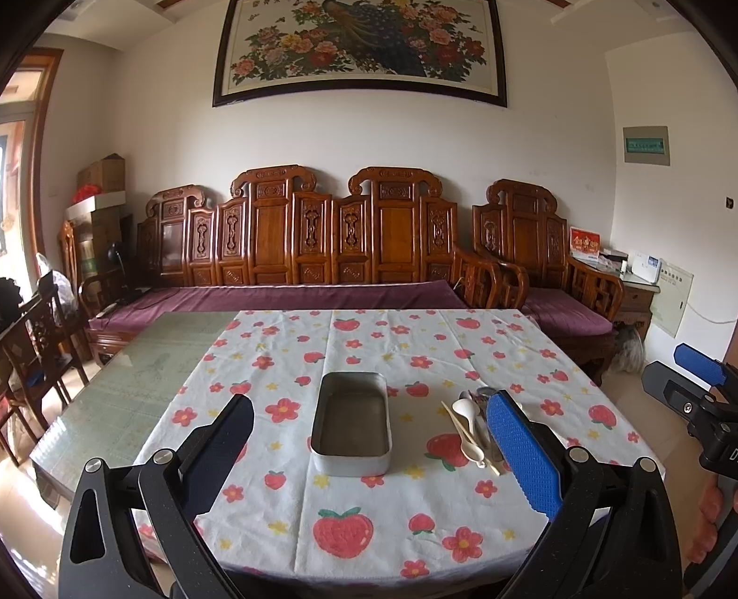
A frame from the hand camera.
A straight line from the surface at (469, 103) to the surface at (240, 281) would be 1.74 m long.
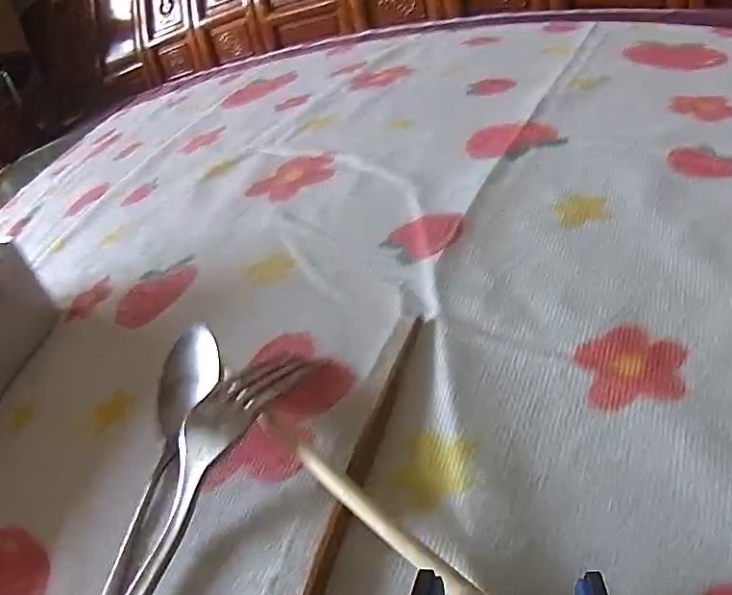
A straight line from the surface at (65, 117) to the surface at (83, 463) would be 2.02 m long.
